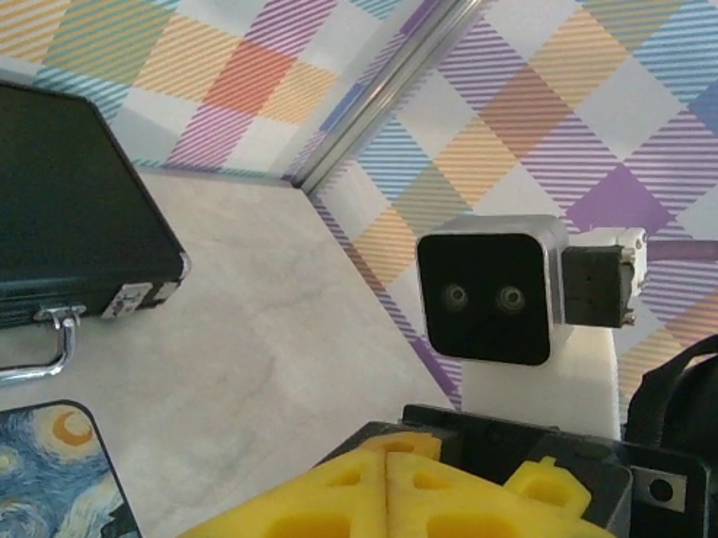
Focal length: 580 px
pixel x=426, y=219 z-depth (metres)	0.802
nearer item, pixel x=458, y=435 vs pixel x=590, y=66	pixel x=458, y=435
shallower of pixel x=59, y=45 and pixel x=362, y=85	pixel x=59, y=45
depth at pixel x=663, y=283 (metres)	0.642
